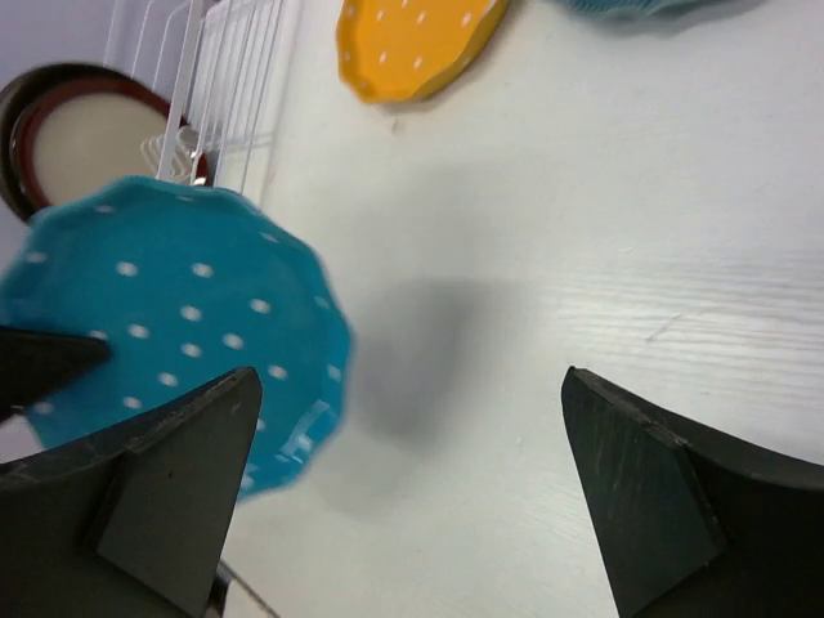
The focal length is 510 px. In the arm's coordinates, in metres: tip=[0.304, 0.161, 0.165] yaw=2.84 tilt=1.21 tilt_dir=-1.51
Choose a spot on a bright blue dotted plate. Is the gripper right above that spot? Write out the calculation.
Bright blue dotted plate: pixel (175, 273)
Where the gripper would land: (627, 393)
Error right in the picture ~ -0.175 m
Error up in the picture ~ 0.066 m
Picture right, in the arm's axes = (cos(yaw), sin(yaw)) = (cos(2.84), sin(2.84)) = (-0.955, 0.297)
Picture up, in the arm's axes = (-sin(yaw), cos(yaw)) = (-0.297, -0.955)
Move = error right * picture right + error up * picture up = -0.175 * (-0.955, 0.297) + 0.066 * (-0.297, -0.955) = (0.148, -0.115) m
New position = tip + move = (0.304, 0.161) + (0.148, -0.115) = (0.452, 0.046) m
Distance to move = sqrt(0.148**2 + (-0.115)**2) = 0.187 m
Lined up (within 0.02 m)? 0.187 >= 0.02, so no
